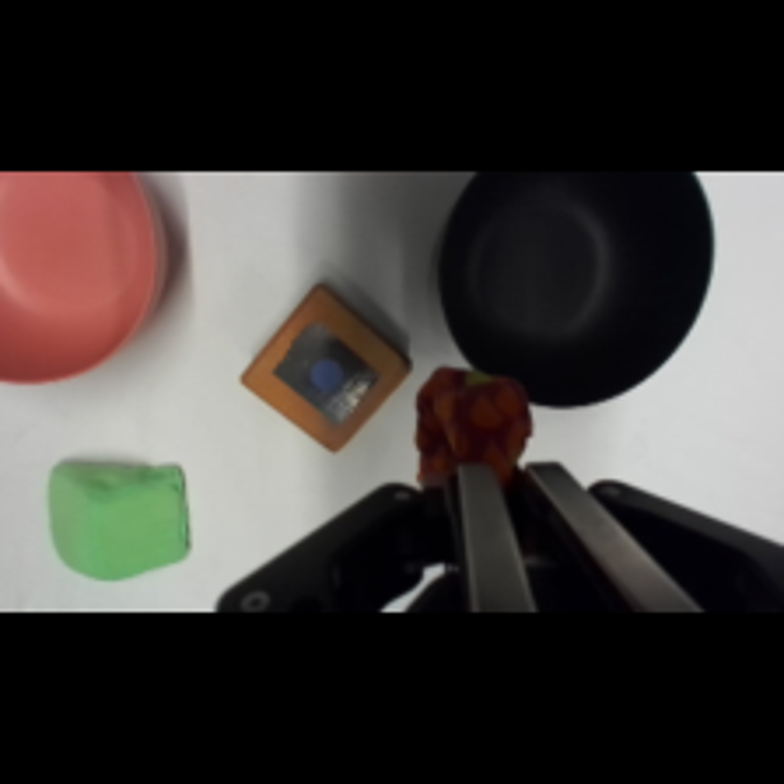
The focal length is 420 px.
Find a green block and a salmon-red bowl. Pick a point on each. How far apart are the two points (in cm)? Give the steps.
Green block: at (120, 516), depth ≈ 31.5 cm
Salmon-red bowl: at (71, 271), depth ≈ 30.3 cm
Difference in the image plane ≈ 18.2 cm
Depth difference = 31.5 - 30.3 = 1.2 cm
Straight-line distance = √(difference in the image plane² + depth difference²) = √(18.2² + 1.2²) = 18.2 cm
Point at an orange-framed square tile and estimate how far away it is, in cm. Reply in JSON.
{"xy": [327, 369], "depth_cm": 29.6}
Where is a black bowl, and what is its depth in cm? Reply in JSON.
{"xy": [579, 281], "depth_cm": 32.5}
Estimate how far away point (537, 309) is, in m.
0.328
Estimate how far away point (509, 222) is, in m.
0.311
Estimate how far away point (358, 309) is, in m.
0.323
